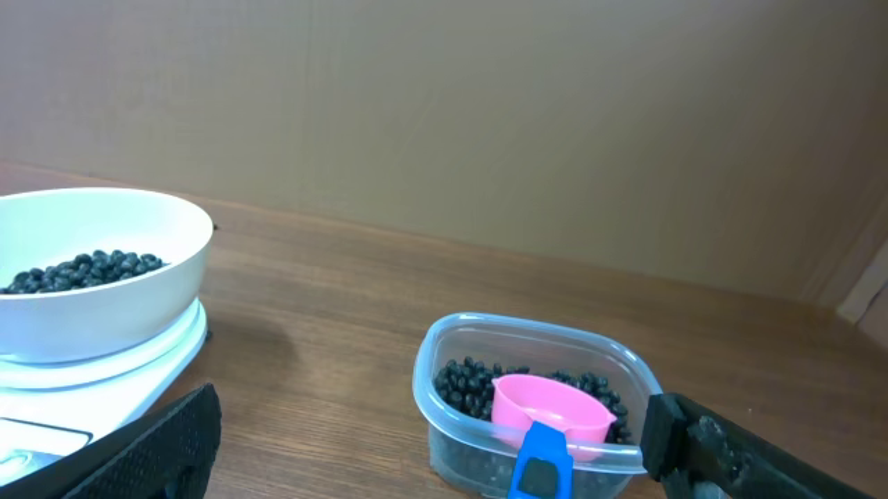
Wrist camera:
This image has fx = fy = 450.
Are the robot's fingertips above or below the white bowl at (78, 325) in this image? below
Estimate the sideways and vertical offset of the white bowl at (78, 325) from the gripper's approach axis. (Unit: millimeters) left by 208 mm, then down by 75 mm
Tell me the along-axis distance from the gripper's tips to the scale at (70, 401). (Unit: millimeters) 137 mm
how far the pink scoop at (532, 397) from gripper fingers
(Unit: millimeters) 238 mm
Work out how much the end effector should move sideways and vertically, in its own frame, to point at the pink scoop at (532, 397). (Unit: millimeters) right by 63 mm, then down by 153 mm
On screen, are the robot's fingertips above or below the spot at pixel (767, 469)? above
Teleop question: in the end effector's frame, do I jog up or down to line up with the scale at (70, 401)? down
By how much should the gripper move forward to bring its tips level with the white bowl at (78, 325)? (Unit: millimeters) 140 mm
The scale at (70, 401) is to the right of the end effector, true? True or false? false
